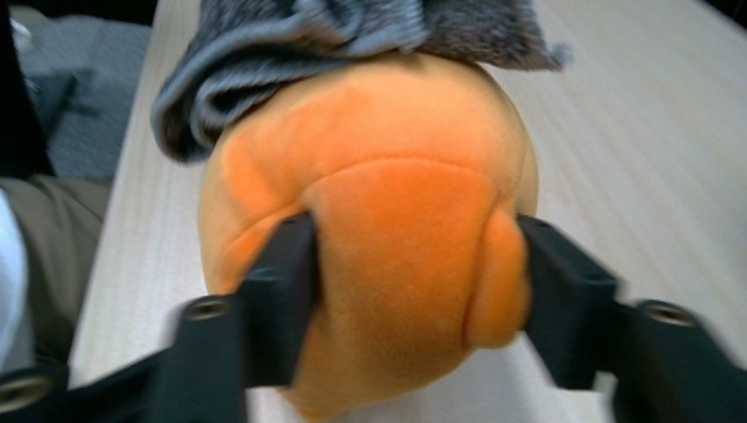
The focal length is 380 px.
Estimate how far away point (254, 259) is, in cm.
7.2
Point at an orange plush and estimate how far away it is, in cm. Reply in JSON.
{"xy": [384, 147], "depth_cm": 8.4}
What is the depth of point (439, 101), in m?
0.09
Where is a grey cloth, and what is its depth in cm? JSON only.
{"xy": [268, 43], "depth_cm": 9.5}
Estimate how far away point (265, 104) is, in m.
0.10
